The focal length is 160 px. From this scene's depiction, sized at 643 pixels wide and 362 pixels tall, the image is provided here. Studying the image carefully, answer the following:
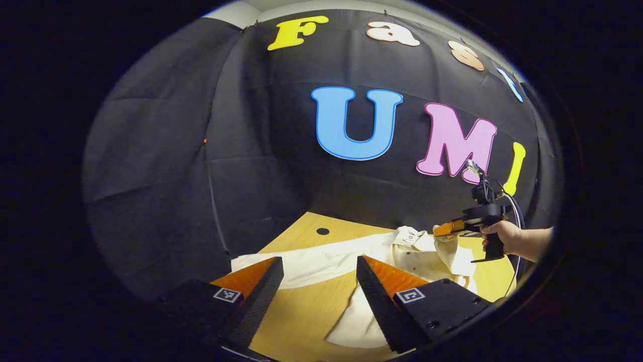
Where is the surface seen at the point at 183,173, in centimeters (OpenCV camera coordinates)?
(-56.9, -5.2, 48.1)

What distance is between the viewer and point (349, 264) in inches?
17.62

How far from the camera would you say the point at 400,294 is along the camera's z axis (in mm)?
63

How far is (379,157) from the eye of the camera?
0.56 meters

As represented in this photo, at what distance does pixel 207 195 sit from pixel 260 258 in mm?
419

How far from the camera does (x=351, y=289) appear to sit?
345 mm

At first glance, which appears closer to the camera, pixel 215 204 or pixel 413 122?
pixel 413 122

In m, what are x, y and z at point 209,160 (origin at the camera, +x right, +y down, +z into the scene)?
(-0.492, -0.121, 0.578)

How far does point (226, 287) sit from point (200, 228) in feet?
2.35

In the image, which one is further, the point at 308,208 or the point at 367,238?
the point at 308,208

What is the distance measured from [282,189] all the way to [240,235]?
370mm

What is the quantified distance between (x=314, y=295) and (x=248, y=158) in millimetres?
675

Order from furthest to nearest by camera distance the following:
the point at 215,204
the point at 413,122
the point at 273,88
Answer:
1. the point at 215,204
2. the point at 273,88
3. the point at 413,122

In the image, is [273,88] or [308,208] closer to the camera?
[273,88]

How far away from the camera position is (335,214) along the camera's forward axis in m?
0.76

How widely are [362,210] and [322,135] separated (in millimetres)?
398

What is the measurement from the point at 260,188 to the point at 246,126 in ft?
1.15

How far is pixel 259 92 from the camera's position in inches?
22.25

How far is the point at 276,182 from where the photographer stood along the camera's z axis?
76.5 cm

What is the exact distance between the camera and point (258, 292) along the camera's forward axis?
7.6 cm

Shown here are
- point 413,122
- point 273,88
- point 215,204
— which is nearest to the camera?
point 413,122

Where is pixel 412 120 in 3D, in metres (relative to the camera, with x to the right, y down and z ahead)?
(0.325, -0.258, 0.461)

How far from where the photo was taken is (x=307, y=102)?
0.55 meters
